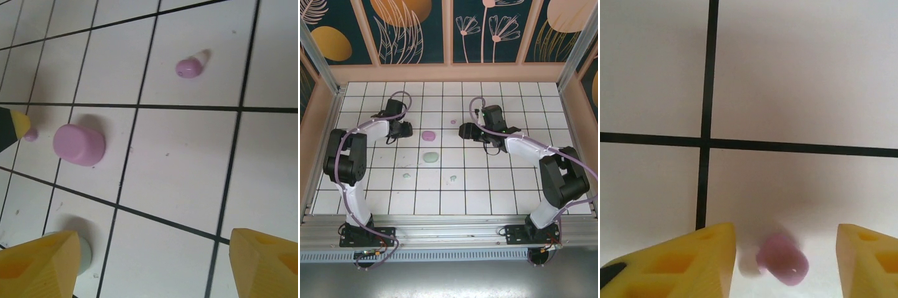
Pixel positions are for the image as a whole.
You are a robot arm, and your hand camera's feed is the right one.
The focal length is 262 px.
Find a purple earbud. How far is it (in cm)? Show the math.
Position in the image: (783, 265)
Edges: (763, 243), (807, 272)
Apparent size = √((807 − 763)² + (272 − 243)²) = 53 px
Actual size ≈ 2.3 cm
Depth = focal length × actual size ÷ apparent size = 262 × 2.3 ÷ 53 = 11.4 cm
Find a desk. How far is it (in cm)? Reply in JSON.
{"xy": [823, 73], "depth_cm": 11.5}
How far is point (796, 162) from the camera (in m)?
0.113
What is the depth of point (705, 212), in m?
0.109
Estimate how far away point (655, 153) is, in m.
0.106
